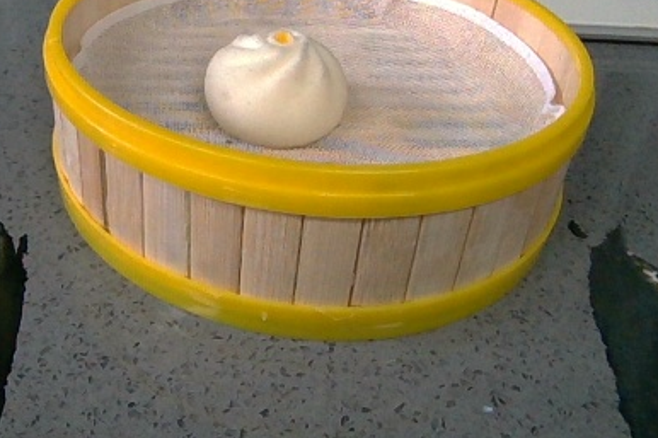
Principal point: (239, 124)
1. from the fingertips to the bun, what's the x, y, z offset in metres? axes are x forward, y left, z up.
(0.157, -0.006, 0.036)
